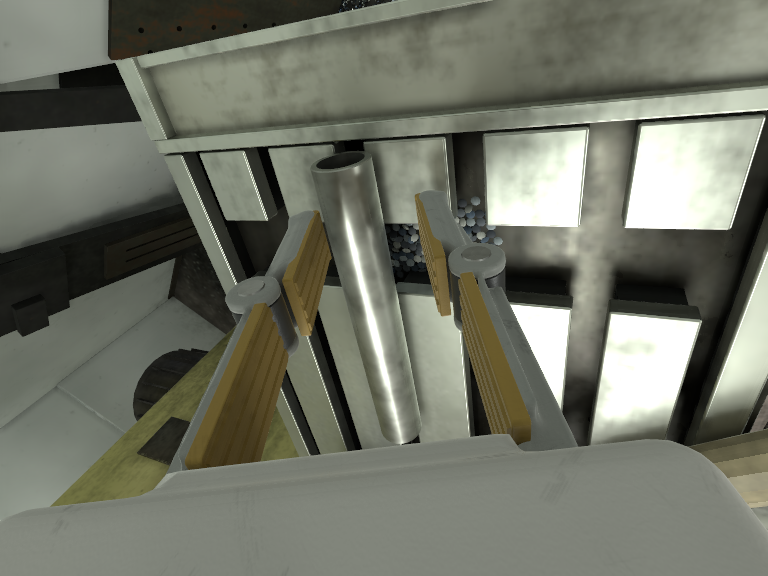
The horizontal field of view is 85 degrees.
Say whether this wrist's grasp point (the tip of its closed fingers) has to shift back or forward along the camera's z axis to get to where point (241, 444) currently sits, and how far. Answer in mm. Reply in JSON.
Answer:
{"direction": "back", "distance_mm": 74}

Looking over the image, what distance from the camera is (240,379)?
0.330 ft

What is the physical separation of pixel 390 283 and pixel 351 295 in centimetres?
2.2

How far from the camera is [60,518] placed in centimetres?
5.4

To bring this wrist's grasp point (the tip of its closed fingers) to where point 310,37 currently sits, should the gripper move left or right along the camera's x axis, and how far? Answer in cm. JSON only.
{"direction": "left", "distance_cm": 2.8}

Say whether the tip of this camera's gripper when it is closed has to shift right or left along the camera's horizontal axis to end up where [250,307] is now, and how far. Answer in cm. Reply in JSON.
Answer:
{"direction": "left", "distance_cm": 3.4}

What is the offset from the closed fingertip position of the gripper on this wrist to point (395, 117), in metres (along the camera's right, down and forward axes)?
(0.011, -0.060, 0.017)

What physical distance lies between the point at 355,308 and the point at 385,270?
0.090 ft

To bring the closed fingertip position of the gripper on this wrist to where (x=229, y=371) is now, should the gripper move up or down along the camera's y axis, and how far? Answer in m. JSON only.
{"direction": "down", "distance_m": 0.038}

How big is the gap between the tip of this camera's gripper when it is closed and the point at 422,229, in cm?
2.5

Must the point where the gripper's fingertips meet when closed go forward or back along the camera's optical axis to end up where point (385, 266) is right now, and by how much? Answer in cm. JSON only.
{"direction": "forward", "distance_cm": 4.2}

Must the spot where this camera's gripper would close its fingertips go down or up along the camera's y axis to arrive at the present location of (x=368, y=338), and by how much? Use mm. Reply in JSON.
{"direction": "down", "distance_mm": 46}

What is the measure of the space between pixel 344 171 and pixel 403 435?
180mm

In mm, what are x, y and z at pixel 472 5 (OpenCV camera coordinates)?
(34, -107, 158)

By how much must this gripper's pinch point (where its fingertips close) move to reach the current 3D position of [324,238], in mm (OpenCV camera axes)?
(-21, -5, 15)

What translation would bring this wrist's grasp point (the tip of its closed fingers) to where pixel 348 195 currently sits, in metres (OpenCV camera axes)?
(-0.010, -0.024, 0.015)

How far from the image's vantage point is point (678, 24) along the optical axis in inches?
5.49

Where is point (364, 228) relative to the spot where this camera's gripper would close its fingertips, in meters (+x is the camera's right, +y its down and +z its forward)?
(-0.004, -0.011, 0.025)

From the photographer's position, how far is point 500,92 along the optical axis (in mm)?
171

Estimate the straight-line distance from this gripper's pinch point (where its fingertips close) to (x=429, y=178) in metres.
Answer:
0.050
